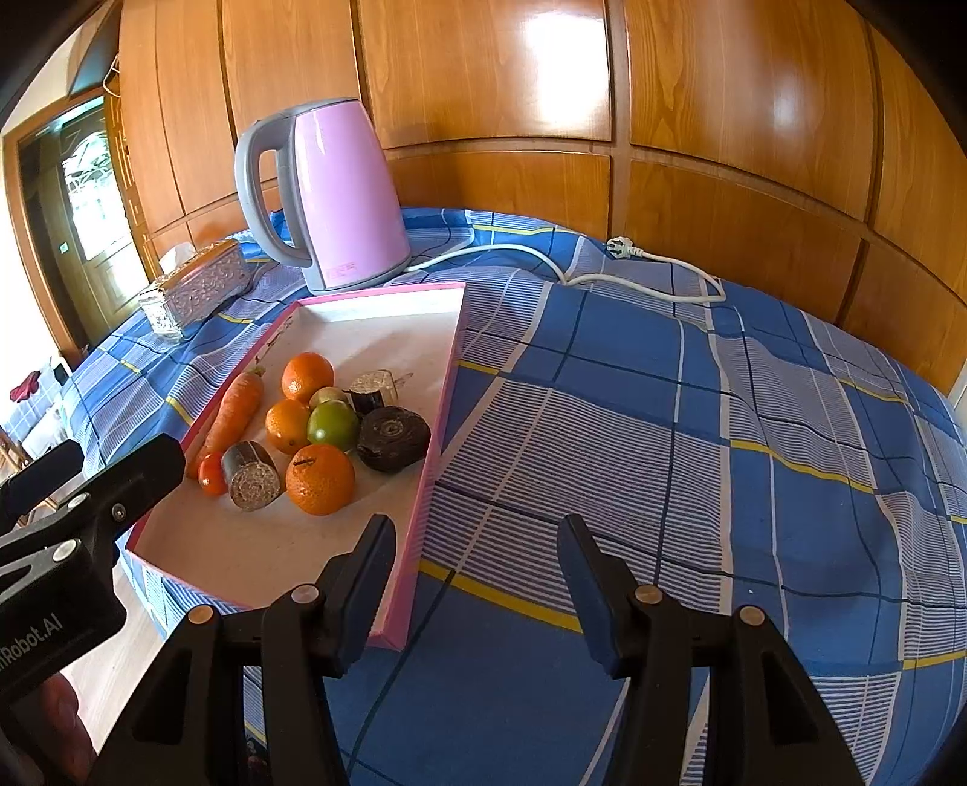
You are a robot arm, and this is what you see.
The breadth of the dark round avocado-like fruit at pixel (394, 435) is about 4.0 cm.
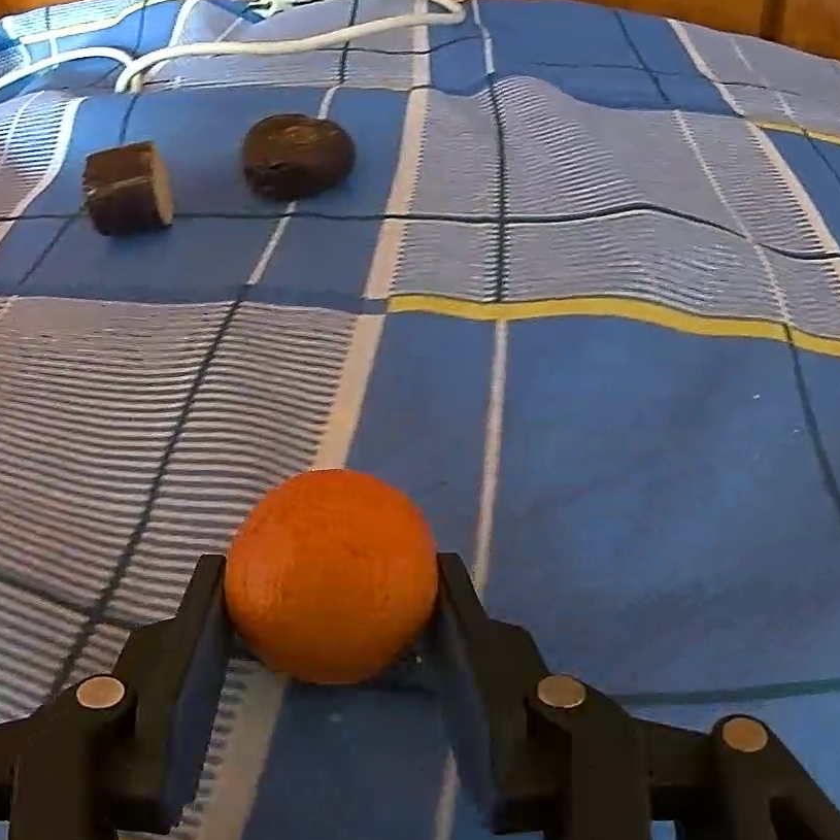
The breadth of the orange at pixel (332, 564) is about 3.5 cm.
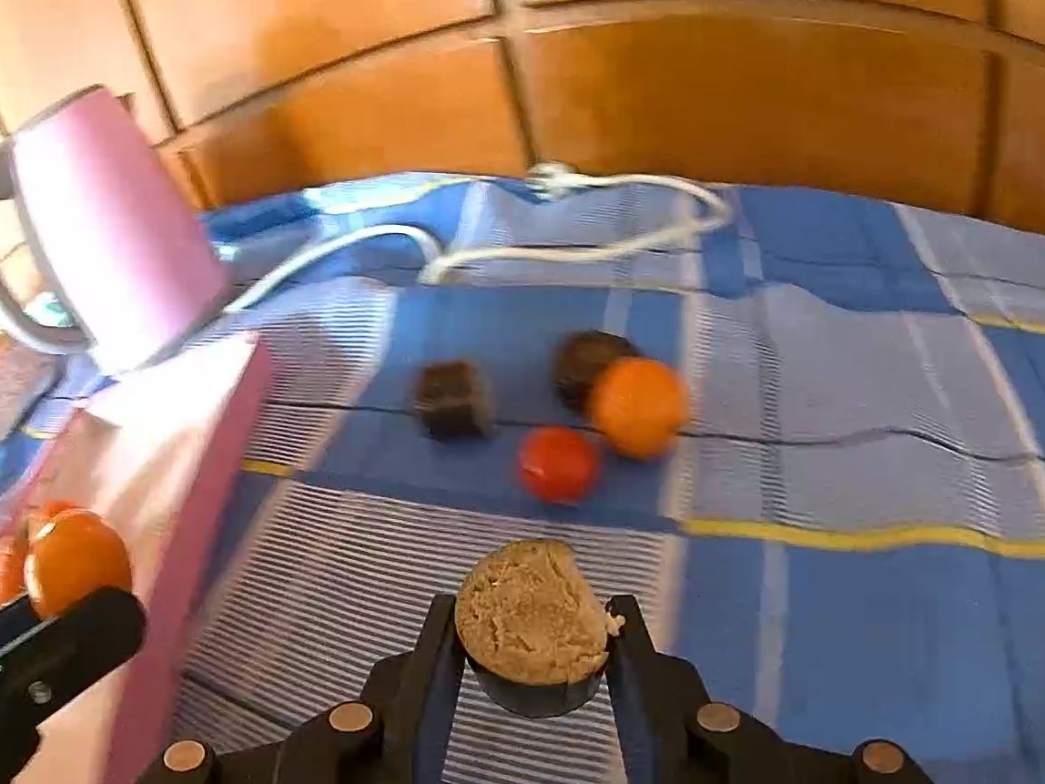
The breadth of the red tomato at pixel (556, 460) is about 2.9 cm.
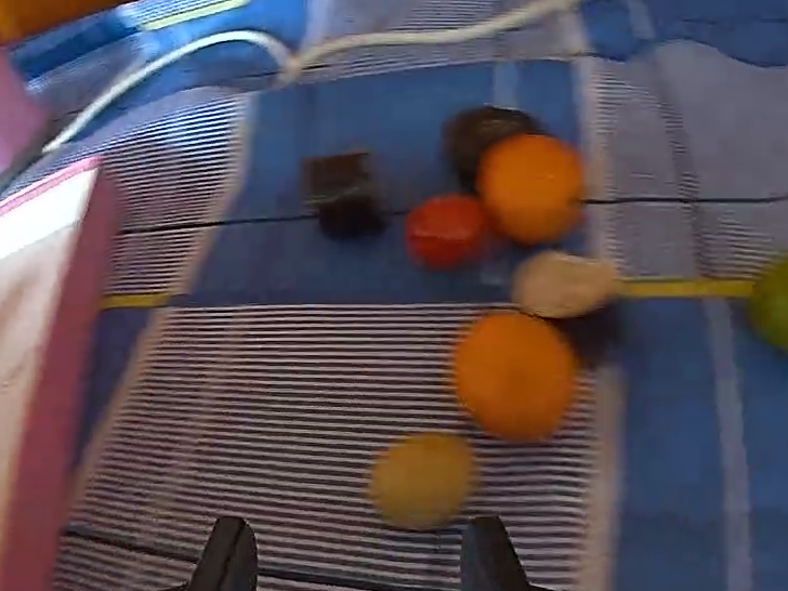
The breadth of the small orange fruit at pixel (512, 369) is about 3.4 cm.
